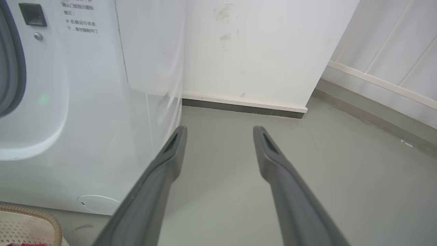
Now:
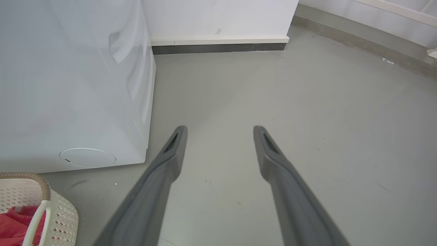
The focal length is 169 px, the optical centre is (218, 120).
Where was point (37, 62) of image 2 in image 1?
[98, 126]
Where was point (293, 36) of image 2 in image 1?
[311, 106]
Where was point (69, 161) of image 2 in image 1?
[83, 204]
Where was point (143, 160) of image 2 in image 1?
hidden
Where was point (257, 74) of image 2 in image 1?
[275, 139]
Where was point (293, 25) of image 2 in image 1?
[312, 96]
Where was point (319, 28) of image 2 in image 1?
[336, 102]
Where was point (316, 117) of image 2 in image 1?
[334, 196]
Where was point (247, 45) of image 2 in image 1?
[268, 110]
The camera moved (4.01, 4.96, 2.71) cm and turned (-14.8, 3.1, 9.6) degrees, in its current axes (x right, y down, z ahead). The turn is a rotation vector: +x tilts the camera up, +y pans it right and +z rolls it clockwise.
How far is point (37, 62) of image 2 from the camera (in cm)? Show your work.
Match in image 1: (98, 126)
Lens distortion: too large to triangulate
Estimated depth ≈ 19.6 cm
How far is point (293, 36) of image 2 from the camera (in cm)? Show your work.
Match in image 1: (311, 106)
Lens distortion: small
With the camera's turn undone = (311, 106) rotated by (14.8, -3.1, -9.6) degrees = (298, 46)
Shift in y = 46 - 36 = 10 px
Pixels from centre = 46 - 120 = -74 px
Depth = (focal length × move down - pixels from centre × move ahead) / shift = (169 × 4.96 - (-74) × 2.71) / 10 = (838.24 - (-200.54)) / 10 = 1038.78 / 10 = 103.9 cm
